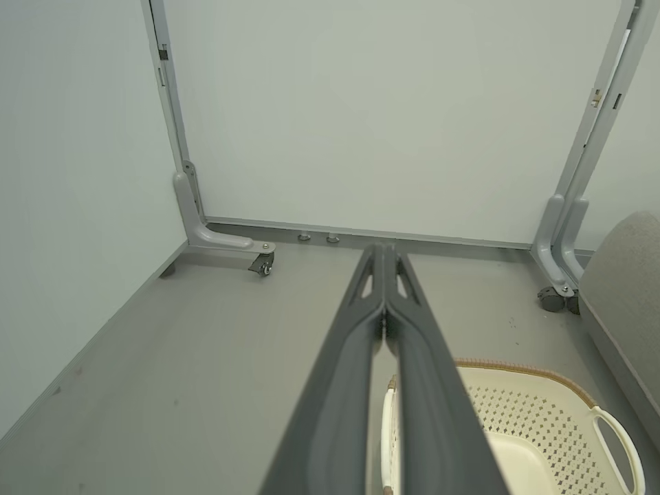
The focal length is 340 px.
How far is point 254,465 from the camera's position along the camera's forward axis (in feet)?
1.726

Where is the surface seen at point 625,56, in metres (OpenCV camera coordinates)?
(0.641, -0.417, 0.621)

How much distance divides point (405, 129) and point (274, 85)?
0.317m

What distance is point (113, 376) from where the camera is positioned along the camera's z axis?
662mm

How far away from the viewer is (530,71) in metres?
0.669

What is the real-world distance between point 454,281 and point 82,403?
0.816 meters

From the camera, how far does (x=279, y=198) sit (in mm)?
922

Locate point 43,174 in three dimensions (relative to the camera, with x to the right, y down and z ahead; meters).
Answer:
(-0.391, -0.100, 0.493)

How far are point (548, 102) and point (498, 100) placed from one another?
0.115m

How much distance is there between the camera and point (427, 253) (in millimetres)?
978

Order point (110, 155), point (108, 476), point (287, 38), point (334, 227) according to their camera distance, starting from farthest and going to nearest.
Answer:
point (334, 227) → point (287, 38) → point (110, 155) → point (108, 476)

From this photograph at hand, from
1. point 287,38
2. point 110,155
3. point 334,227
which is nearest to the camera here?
point 110,155

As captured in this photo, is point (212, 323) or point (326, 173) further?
point (326, 173)

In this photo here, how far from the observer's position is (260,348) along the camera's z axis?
70.6 centimetres

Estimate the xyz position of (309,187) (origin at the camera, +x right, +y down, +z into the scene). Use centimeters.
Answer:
(-5.2, -15.9, 89.4)

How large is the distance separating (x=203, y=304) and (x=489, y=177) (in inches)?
29.81

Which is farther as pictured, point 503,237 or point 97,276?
point 503,237

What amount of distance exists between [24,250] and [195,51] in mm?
522

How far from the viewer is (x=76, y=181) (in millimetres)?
546

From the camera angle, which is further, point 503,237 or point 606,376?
point 503,237

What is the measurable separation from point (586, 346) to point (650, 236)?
300 millimetres

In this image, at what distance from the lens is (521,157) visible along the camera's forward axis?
2.522ft

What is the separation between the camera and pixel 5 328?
46.8 cm
